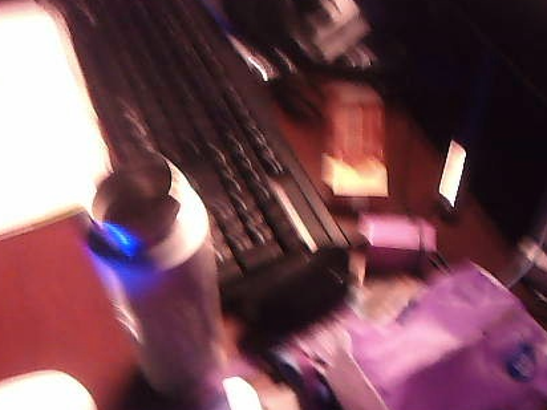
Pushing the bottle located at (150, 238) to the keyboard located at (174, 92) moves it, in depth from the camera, farther
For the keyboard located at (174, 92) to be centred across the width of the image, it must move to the right.
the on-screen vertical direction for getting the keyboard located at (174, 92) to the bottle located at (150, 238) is down
